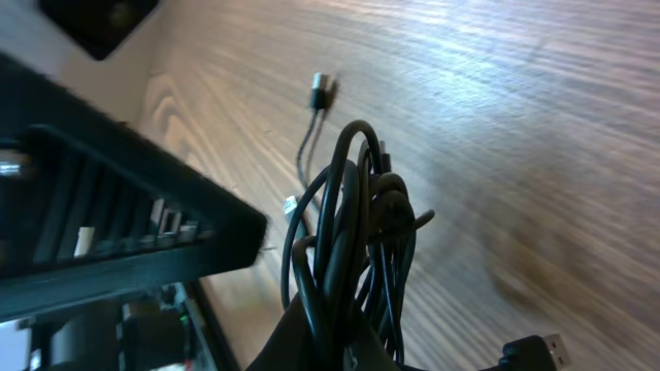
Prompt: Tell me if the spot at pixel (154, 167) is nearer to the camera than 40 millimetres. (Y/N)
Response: N

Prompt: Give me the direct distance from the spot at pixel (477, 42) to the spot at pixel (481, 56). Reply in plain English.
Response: Around 9 millimetres.

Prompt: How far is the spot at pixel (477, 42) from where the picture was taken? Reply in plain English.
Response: It's about 192 millimetres away.

